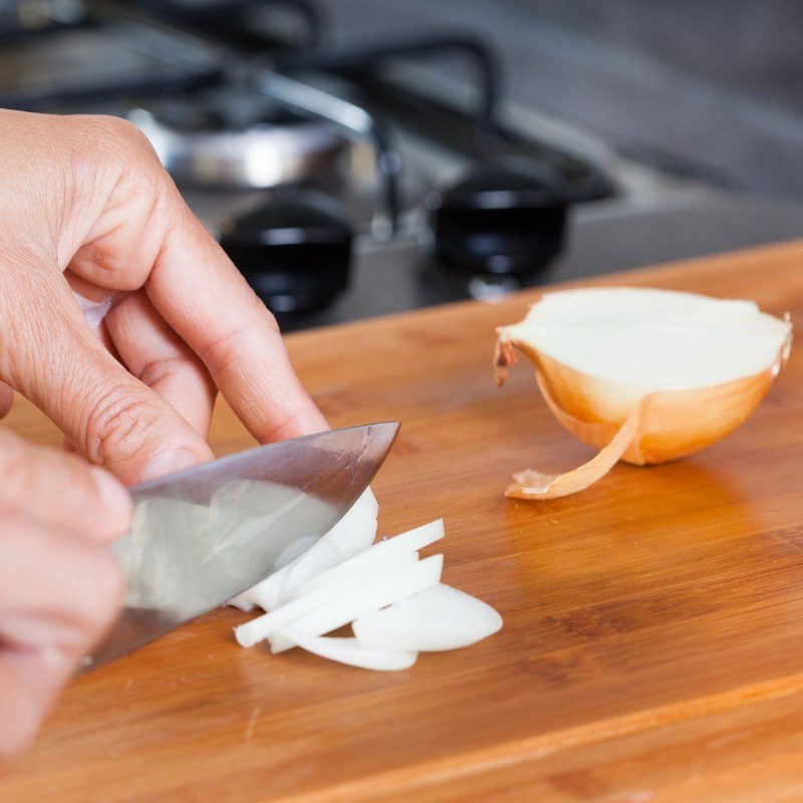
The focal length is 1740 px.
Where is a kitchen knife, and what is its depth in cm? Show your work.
Pixel: (232, 525)
Edge pixels: (84, 660), (388, 423)
Apparent size = sqrt((388 - 84)^2 + (660 - 423)^2) = 385 px
Real size: about 8.9 cm
Depth = focal length * real size / apparent size = 1740 * 8.9 / 385 = 40.2 cm
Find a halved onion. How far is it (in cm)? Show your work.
Pixel: (642, 373)
Edge pixels: (498, 383), (789, 347)
Apparent size = sqrt((789 - 498)^2 + (383 - 347)^2) = 293 px
Real size: about 7.8 cm
Depth = focal length * real size / apparent size = 1740 * 7.8 / 293 = 46.3 cm
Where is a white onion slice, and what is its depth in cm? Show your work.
Pixel: (318, 598)
Edge pixels: (236, 636), (415, 552)
Apparent size = sqrt((415 - 236)^2 + (636 - 552)^2) = 198 px
Real size: about 4.5 cm
Depth = focal length * real size / apparent size = 1740 * 4.5 / 198 = 39.5 cm
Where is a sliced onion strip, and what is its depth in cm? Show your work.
Pixel: (365, 599)
Edge pixels: (271, 643), (442, 563)
Apparent size = sqrt((442 - 271)^2 + (643 - 563)^2) = 189 px
Real size: about 4.4 cm
Depth = focal length * real size / apparent size = 1740 * 4.4 / 189 = 40.5 cm
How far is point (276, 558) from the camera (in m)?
0.41
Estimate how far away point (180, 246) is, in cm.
45.5
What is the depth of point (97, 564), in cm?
32.8
